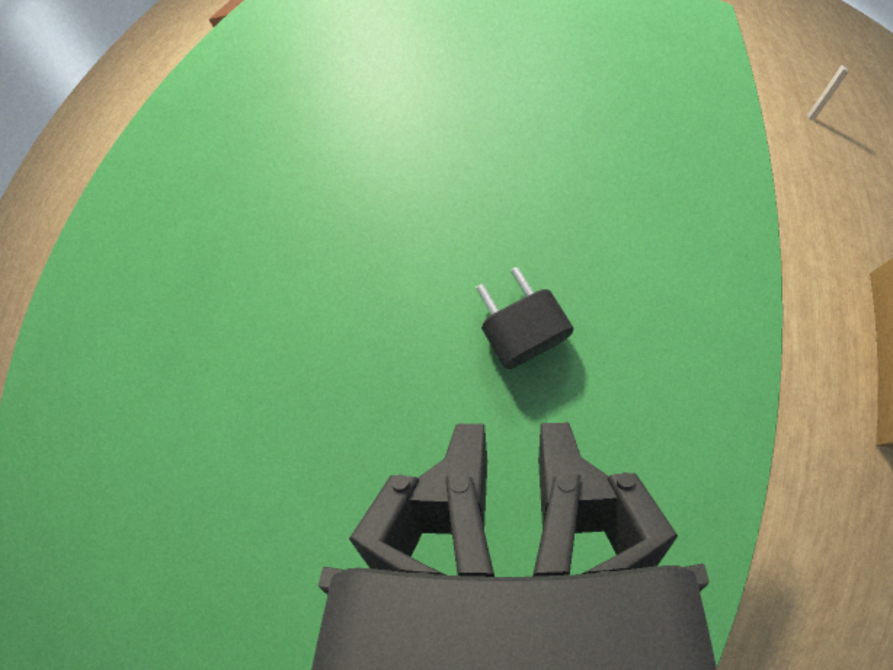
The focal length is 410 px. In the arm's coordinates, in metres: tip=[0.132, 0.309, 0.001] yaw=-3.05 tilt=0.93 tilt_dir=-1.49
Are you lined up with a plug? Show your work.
Plug: pixel (524, 324)
Where the gripper would land if lowered vertically: (509, 449)
Offset right in the image ≈ 0.006 m
Offset up in the image ≈ 0.054 m
Image right, in the arm's axes = (cos(yaw), sin(yaw)) = (cos(-3.05), sin(-3.05)) = (-0.996, -0.091)
Image up, in the arm's axes = (-sin(yaw), cos(yaw)) = (0.091, -0.996)
Move = offset right · image right + offset up · image up = 0.006 · (-0.996, -0.091) + 0.054 · (0.091, -0.996) = (-0.001, -0.054) m
Goal = tip + move = (0.132, 0.309) + (-0.001, -0.054) = (0.131, 0.255) m
Length of the move = √((-0.001)² + (-0.054)²) = 0.054 m
Lined up (within 0.02 m)? 0.054 ≥ 0.02, so no
